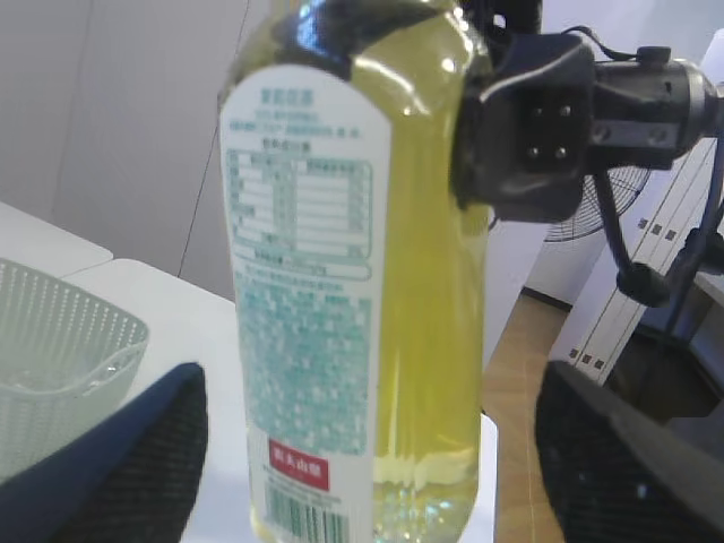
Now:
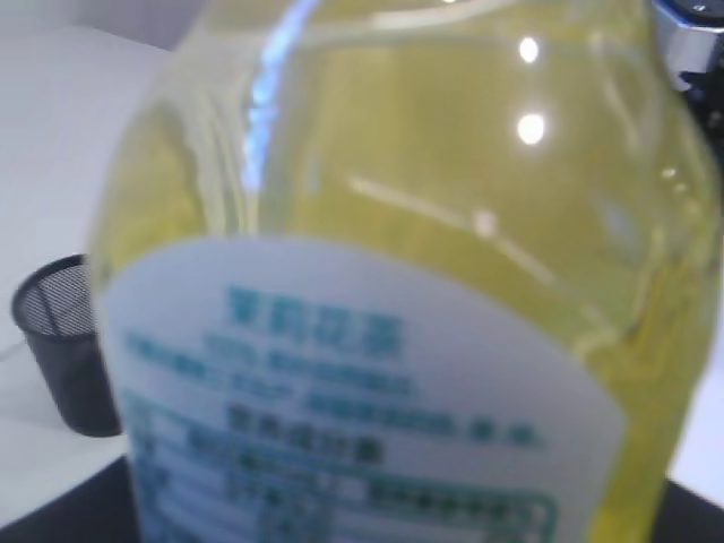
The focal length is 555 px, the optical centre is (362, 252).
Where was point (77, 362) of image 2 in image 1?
out of view
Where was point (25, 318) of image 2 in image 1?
out of view
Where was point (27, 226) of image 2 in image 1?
out of view
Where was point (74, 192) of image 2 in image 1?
out of view
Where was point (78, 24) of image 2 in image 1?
out of view
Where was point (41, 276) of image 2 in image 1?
out of view
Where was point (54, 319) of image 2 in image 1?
out of view
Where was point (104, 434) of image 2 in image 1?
out of view
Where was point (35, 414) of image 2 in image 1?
out of view
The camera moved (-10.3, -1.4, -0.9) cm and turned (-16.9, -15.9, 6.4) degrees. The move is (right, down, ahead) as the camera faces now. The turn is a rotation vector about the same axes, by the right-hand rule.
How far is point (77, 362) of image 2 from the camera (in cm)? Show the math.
In image 1: out of view, so can't triangulate
Depth ≈ 35.6 cm
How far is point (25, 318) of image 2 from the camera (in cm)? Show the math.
In image 1: out of view, so can't triangulate
Depth ≈ 35.9 cm
